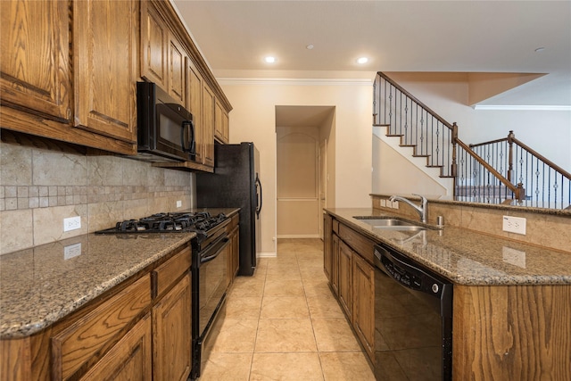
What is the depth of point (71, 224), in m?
1.386
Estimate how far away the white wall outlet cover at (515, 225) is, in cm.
128.1
